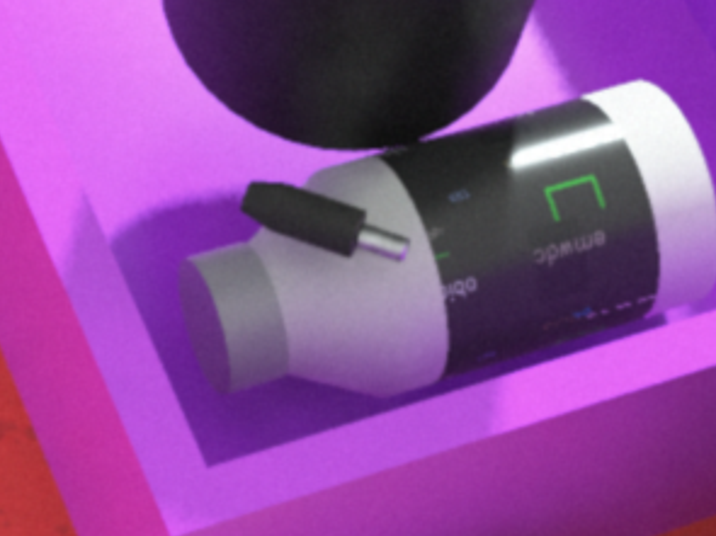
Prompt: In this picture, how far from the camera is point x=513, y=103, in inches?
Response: Around 27.3 in

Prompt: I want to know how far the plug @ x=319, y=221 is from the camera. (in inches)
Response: Around 23.6 in

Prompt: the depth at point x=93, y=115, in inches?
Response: Around 26.7 in

